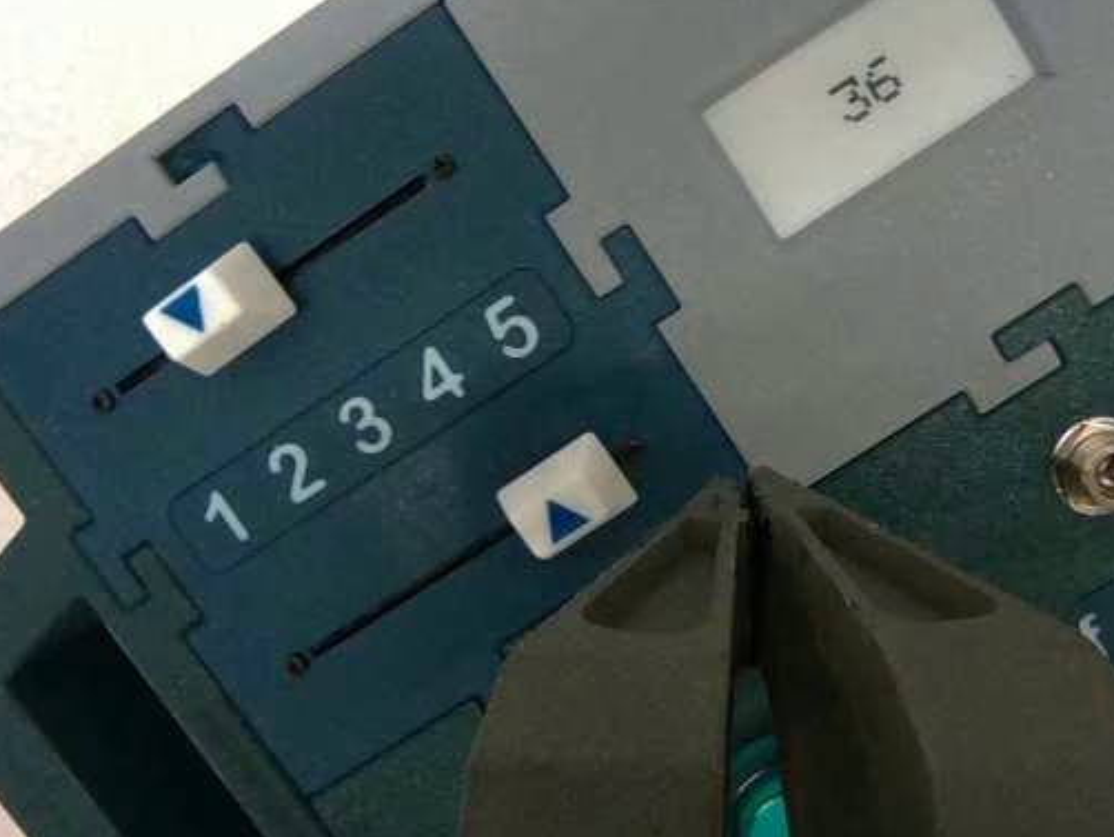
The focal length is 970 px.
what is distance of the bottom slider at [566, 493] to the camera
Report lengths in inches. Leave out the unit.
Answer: 6.0
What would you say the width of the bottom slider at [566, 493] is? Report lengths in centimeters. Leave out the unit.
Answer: 1.4
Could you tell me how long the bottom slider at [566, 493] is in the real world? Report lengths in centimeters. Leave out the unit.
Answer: 1.9
